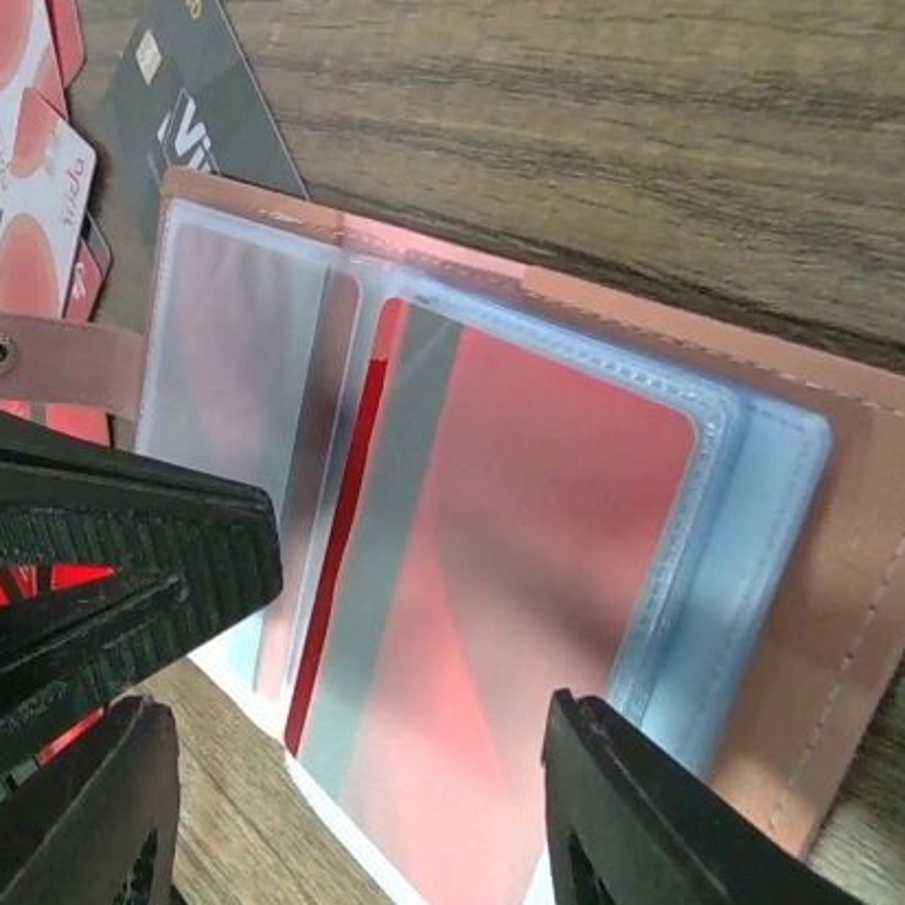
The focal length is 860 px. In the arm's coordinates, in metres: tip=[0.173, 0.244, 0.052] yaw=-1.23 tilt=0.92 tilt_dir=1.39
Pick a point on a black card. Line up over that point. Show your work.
Black card: at (187, 77)
Spot straight below the gripper: (523, 691)
Error right in the picture ≈ -0.098 m
Error up in the picture ≈ 0.111 m
Picture right, in the arm's axes = (cos(yaw), sin(yaw)) = (cos(-1.23), sin(-1.23)) = (0.334, -0.942)
Picture up, in the arm's axes = (-sin(yaw), cos(yaw)) = (0.942, 0.334)
Move = error right × picture right + error up × picture up = -0.098 × (0.334, -0.942) + 0.111 × (0.942, 0.334) = (0.072, 0.129) m
New position = tip + move = (0.173, 0.244) + (0.072, 0.129) = (0.245, 0.373) m
Length of the move = √(0.072² + 0.129²) = 0.148 m
Lined up before the move (within 0.02 m)? 0.148 ≥ 0.02, so no
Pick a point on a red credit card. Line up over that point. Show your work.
Red credit card: at (527, 573)
Spot straight below the gripper: (523, 691)
Error right in the picture ≈ 0.001 m
Error up in the picture ≈ 0.017 m
Picture right, in the arm's axes = (cos(yaw), sin(yaw)) = (cos(-1.23), sin(-1.23)) = (0.334, -0.942)
Picture up, in the arm's axes = (-sin(yaw), cos(yaw)) = (0.942, 0.334)
Move = error right × picture right + error up × picture up = 0.001 × (0.334, -0.942) + 0.017 × (0.942, 0.334) = (0.016, 0.005) m
New position = tip + move = (0.173, 0.244) + (0.016, 0.005) = (0.189, 0.249) m
Length of the move = √(0.016² + 0.005²) = 0.017 m
Lined up before the move (within 0.02 m)? 0.017 < 0.02, so yes
